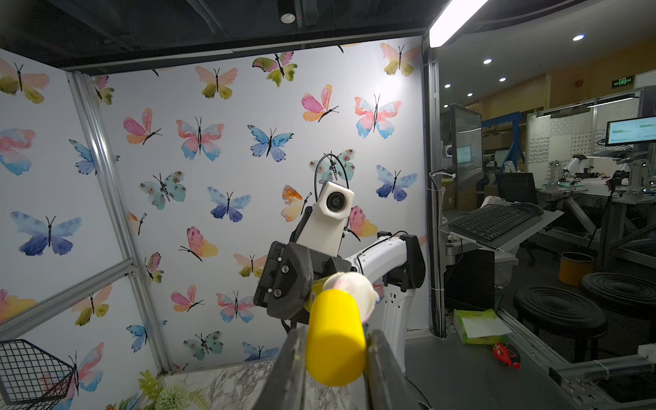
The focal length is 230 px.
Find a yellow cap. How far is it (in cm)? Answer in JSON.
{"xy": [336, 349], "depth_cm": 8.5}
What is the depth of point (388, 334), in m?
0.515
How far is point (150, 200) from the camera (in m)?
0.762
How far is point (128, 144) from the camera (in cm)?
72.1
